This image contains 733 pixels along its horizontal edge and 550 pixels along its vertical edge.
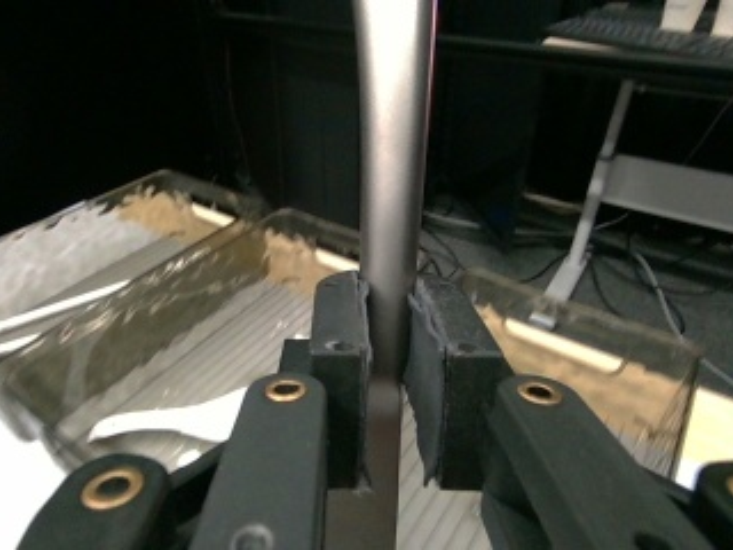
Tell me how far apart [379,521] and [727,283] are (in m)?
1.728

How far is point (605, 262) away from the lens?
5.191ft

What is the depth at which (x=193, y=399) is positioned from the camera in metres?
0.368

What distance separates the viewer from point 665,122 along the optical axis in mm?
1421

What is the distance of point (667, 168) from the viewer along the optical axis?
4.489 feet

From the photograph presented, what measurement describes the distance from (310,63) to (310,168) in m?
0.222

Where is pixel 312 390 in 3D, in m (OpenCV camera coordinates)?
(-0.008, 0.016, 0.069)

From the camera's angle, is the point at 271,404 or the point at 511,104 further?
the point at 511,104

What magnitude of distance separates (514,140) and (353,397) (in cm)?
135.5

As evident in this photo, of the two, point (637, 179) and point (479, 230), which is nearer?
point (637, 179)

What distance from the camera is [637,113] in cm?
143.5

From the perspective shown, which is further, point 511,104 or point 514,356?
point 511,104

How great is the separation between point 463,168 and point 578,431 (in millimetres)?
1618

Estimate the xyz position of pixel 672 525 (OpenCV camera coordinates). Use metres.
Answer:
(0.030, 0.024, 0.050)

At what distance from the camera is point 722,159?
4.615 ft

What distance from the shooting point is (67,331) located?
33.8 cm

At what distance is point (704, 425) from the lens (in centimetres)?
35.9

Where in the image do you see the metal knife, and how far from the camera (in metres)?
(392, 173), 0.088 metres
